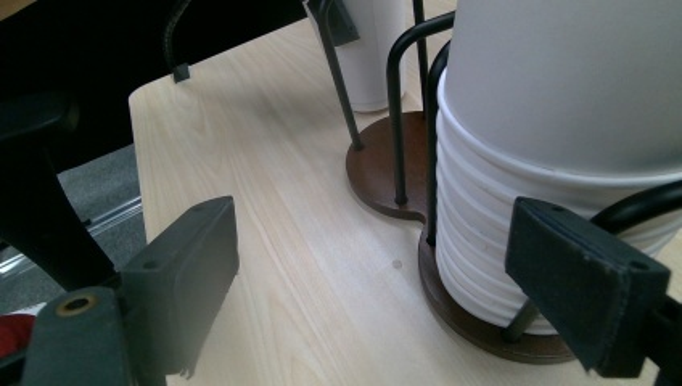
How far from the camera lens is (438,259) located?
0.629 feet

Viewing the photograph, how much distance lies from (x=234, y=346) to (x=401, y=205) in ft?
0.44

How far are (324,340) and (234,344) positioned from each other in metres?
0.05

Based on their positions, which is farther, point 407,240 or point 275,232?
point 275,232

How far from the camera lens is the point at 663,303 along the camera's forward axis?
6.1 centimetres

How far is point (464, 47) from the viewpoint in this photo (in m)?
0.10

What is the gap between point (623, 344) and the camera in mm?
63

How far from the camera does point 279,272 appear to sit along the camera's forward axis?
23.0cm

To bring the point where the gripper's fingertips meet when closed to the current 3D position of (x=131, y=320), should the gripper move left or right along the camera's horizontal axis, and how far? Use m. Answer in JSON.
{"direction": "left", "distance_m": 0.047}

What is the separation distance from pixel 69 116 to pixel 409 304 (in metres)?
0.37

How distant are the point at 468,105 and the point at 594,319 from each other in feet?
0.20

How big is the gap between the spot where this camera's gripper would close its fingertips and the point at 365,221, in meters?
0.13

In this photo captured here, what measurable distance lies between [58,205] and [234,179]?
0.26 metres

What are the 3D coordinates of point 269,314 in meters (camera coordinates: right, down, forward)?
(-0.043, 0.074, 0.212)

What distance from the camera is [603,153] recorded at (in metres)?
0.08

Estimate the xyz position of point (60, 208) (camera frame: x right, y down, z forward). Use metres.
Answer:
(-0.330, 0.017, 0.409)

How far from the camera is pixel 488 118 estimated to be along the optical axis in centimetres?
9.6

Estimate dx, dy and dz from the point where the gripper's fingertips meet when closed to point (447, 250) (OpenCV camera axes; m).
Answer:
(0.043, 0.019, 0.056)

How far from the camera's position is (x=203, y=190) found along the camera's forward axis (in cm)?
29.9

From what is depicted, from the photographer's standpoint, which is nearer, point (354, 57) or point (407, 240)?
point (407, 240)

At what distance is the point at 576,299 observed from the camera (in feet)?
0.23

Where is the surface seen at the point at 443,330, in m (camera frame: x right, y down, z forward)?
(0.055, 0.073, 0.186)

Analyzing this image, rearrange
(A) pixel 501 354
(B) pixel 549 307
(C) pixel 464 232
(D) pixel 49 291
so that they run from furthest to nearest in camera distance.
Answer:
(D) pixel 49 291, (A) pixel 501 354, (C) pixel 464 232, (B) pixel 549 307

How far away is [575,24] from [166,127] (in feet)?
1.28

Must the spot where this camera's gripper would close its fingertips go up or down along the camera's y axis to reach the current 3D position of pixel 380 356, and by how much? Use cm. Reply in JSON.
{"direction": "down", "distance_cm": 7.8}

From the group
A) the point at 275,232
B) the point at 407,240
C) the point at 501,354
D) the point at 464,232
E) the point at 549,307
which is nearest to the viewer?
the point at 549,307

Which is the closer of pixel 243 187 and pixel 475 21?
pixel 475 21
